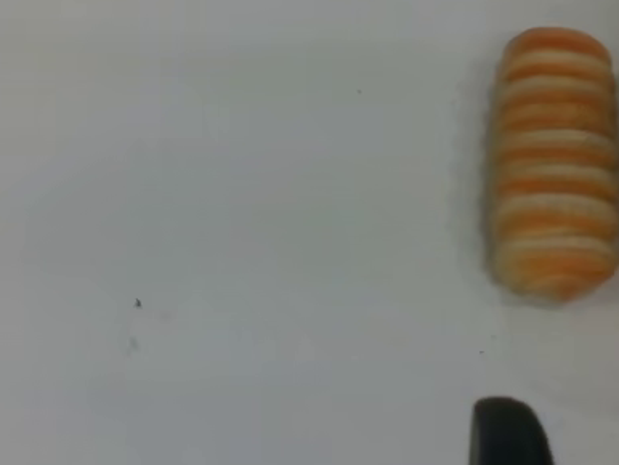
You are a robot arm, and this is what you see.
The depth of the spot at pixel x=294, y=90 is 52.2 centimeters.
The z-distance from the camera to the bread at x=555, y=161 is 46.8 centimeters.
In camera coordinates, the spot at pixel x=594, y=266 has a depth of 44.8 centimeters.
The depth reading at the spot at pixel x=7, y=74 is 51.8 centimeters.
